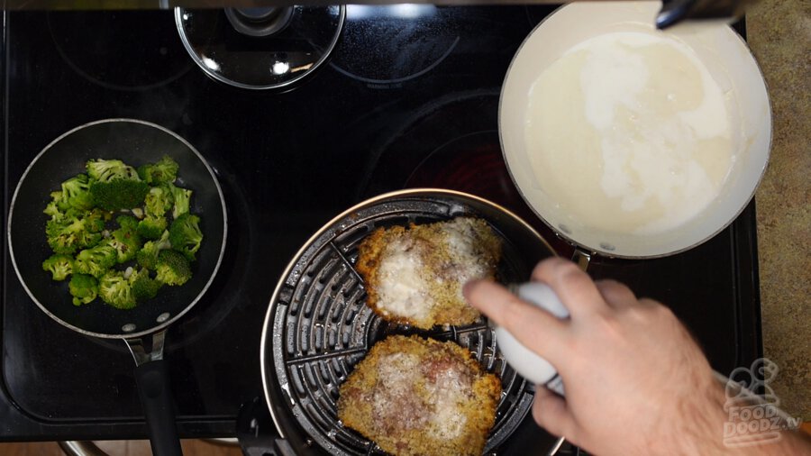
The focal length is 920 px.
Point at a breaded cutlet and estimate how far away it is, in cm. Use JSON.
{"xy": [428, 269], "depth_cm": 82.9}
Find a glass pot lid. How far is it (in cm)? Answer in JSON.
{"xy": [259, 41], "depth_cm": 89.5}
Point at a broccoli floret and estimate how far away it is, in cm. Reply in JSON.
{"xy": [119, 194], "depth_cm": 84.1}
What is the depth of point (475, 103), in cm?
89.9
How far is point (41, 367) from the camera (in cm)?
88.1
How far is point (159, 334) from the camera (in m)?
0.852
